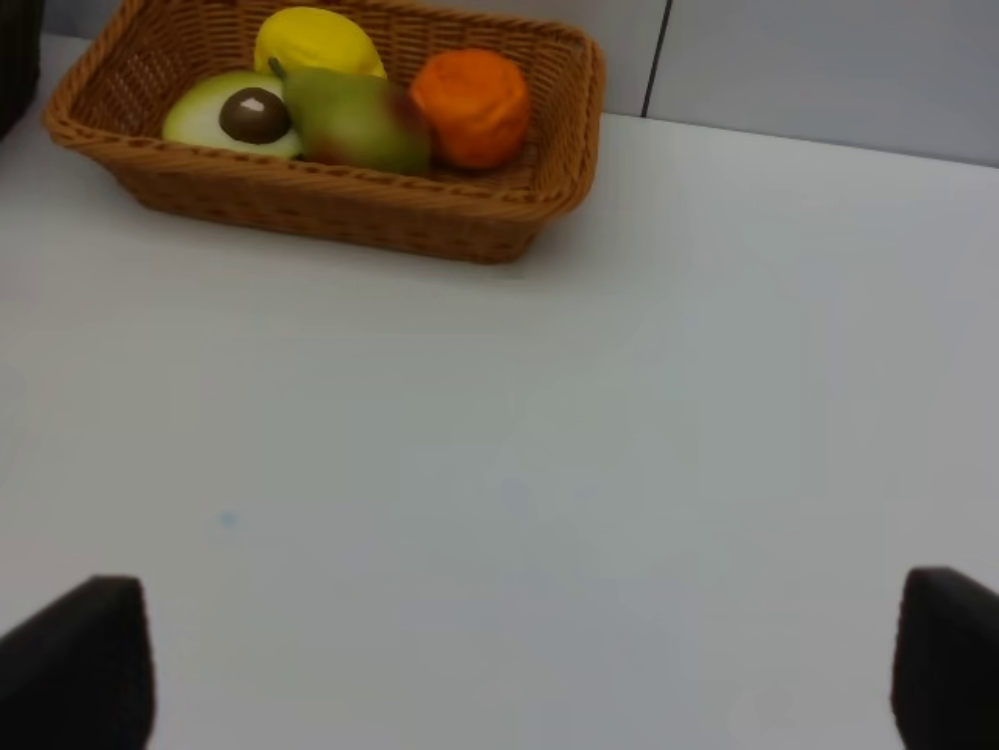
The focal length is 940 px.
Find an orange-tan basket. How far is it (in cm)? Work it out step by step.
Position in the image: (344, 211)
Opposite edges: (66, 75), (598, 155)
Apparent span = √((598 - 66)² + (155 - 75)²) = 538 px
Actual span ≈ 29.7 cm
Depth = focal length · actual span / apparent span = 940 · 29.7 / 538 = 51.9 cm
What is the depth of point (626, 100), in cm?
66.3
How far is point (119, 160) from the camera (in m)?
0.486
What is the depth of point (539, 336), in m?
0.518
